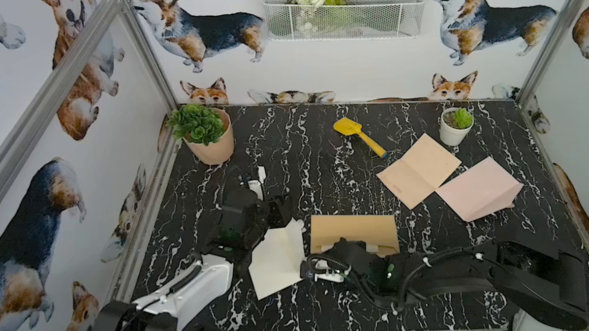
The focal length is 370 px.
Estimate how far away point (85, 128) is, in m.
0.81
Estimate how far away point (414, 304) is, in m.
0.62
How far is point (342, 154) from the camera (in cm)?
111.1
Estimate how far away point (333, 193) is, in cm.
102.3
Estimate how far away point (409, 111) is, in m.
1.23
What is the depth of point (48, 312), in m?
0.70
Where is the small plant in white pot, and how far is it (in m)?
(455, 122), 1.061 m
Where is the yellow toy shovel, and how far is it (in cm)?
(348, 127), 115.1 cm
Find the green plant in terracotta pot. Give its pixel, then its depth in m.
(206, 132), 0.960 m
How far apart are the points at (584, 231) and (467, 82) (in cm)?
55.1
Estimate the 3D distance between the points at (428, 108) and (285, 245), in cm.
65.4
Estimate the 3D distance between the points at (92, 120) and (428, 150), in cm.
87.0
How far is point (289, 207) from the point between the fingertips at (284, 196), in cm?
5.3
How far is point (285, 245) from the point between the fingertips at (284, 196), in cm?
13.9
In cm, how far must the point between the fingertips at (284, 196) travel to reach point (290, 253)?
14.2
